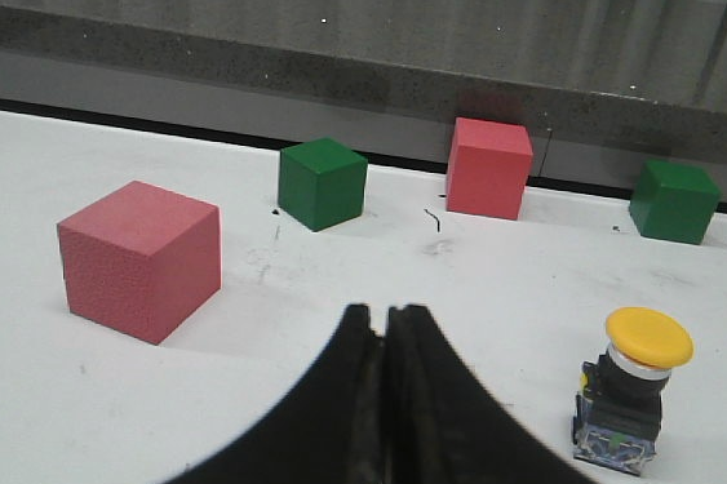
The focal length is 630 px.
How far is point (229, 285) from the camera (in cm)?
39.4
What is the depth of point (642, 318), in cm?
29.4
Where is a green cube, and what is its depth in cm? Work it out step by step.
Pixel: (322, 183)
Edges: (322, 138), (322, 229)
Size in the image = 229 − 138 = 91 px
Physical size ≈ 7.0 cm
Distance from the camera = focal length × physical size / size in the image = 630 × 7.0 / 91 = 48.5 cm
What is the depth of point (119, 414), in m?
0.299
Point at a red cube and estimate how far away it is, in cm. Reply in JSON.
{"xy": [490, 167], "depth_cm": 49.2}
